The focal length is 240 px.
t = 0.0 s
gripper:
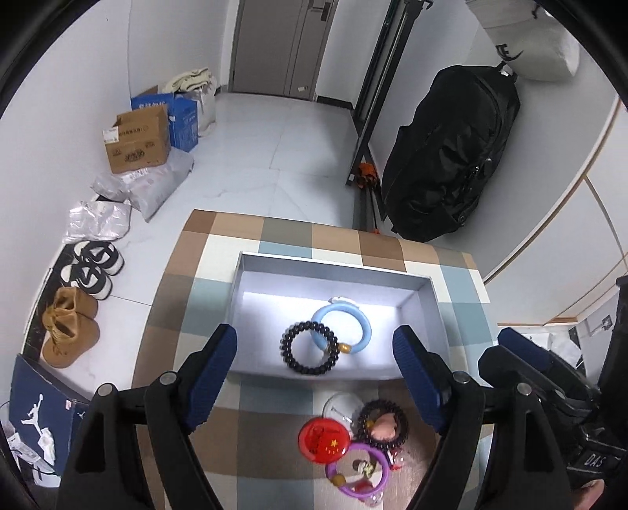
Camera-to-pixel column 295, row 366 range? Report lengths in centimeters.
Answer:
20 cm
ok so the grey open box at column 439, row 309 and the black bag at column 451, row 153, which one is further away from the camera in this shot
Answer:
The black bag
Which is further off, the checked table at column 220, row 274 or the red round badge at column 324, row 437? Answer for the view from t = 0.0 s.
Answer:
The checked table
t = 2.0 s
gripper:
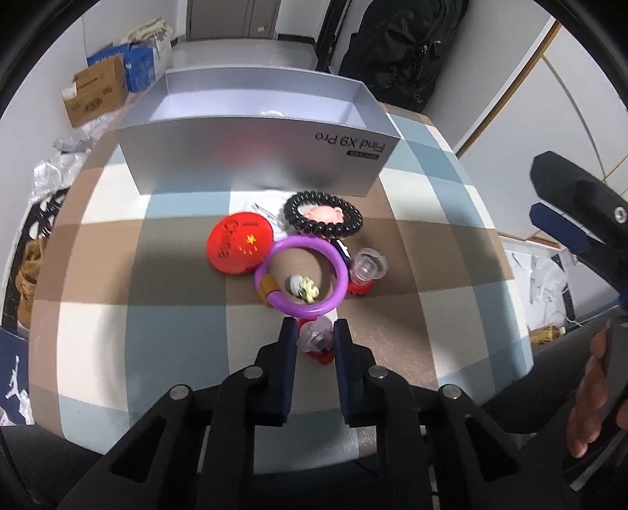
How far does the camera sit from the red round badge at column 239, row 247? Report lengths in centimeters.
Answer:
13 cm
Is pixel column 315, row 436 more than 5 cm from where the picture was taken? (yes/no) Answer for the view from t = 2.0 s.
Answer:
Yes
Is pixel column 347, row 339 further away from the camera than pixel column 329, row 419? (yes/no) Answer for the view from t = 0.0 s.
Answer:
Yes
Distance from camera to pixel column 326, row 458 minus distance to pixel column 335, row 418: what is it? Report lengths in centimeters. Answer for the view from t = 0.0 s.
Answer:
-3 cm
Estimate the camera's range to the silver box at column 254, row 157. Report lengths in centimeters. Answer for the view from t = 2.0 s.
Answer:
14 cm
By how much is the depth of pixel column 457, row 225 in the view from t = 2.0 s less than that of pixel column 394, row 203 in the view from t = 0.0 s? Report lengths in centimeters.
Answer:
35 cm
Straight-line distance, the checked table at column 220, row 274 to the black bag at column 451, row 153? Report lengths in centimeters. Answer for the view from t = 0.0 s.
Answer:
44 cm
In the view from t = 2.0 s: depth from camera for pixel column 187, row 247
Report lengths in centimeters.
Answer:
14 cm
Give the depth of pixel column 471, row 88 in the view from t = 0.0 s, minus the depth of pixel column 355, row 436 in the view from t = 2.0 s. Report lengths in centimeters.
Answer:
17 cm
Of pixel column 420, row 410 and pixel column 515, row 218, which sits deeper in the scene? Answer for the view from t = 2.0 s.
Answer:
Pixel column 515, row 218
